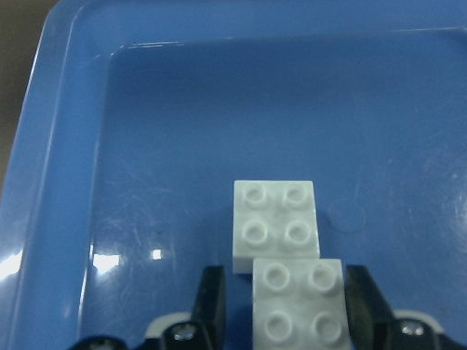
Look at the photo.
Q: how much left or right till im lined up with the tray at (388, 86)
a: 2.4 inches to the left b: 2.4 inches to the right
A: b: 2.4 inches to the right
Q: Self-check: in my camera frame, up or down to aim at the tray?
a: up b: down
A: a: up
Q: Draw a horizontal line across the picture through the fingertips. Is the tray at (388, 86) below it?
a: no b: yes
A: a: no
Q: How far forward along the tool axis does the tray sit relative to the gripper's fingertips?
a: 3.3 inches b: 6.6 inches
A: a: 3.3 inches
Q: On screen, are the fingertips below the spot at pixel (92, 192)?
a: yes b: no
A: a: yes
